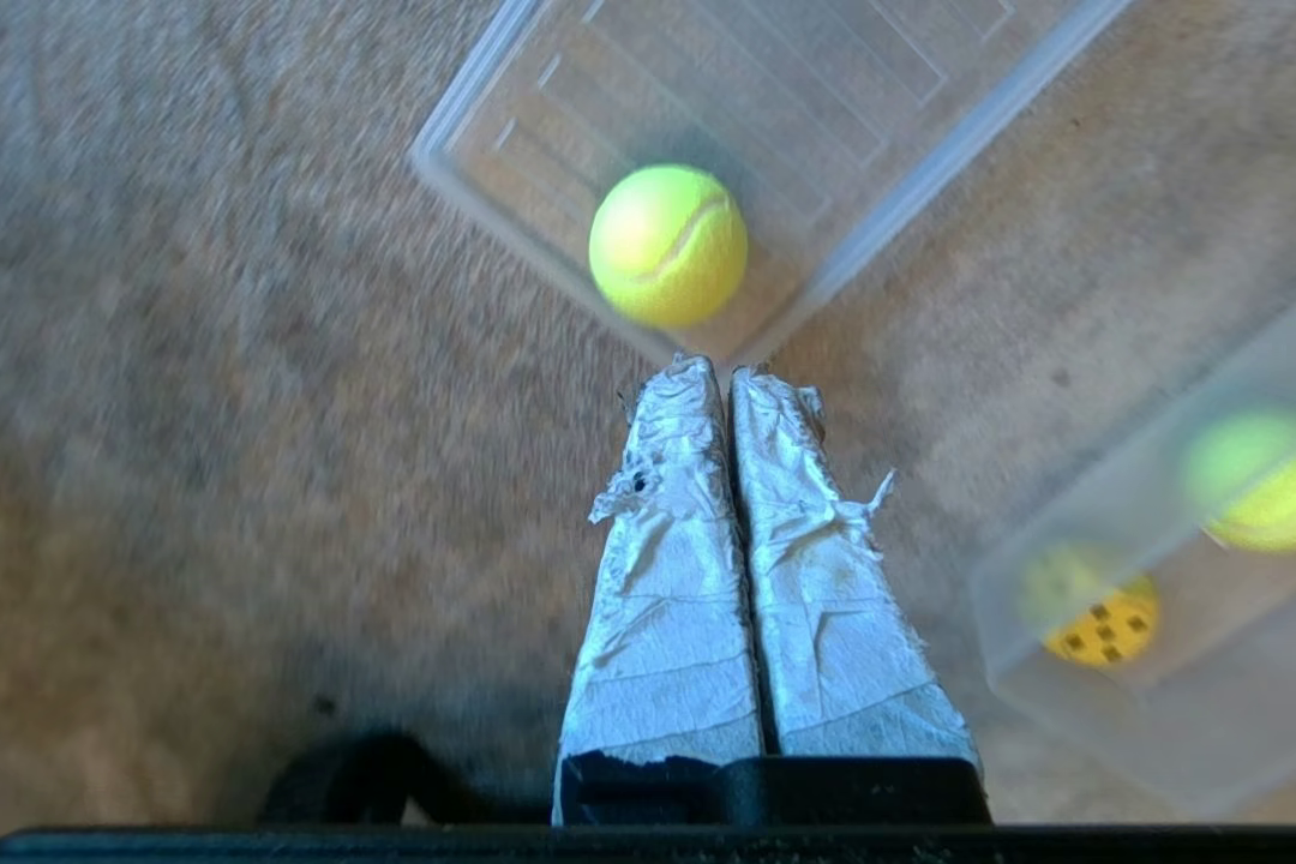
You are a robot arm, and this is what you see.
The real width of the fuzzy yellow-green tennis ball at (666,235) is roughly 6.3 centimetres.
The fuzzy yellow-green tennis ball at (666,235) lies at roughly 29.4 centimetres from the camera.
